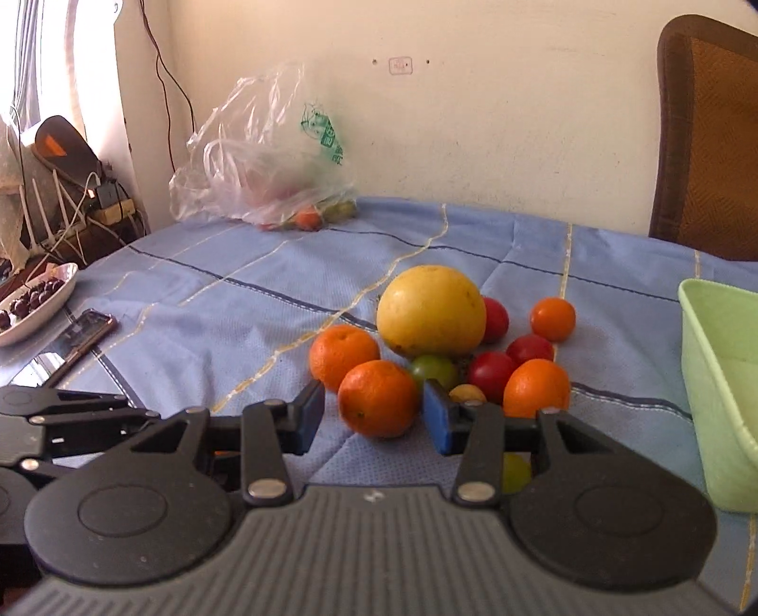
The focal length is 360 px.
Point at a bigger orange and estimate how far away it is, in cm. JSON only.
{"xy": [379, 398], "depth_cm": 13.5}
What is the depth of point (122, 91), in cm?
52.3
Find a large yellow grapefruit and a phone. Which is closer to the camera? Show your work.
Large yellow grapefruit: pixel (431, 311), depth ≈ 18.4 cm
Phone: pixel (85, 332), depth ≈ 27.7 cm
Comparison: 18.4 < 27.7
Answer: large yellow grapefruit
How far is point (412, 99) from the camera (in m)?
0.405
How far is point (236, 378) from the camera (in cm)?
22.1
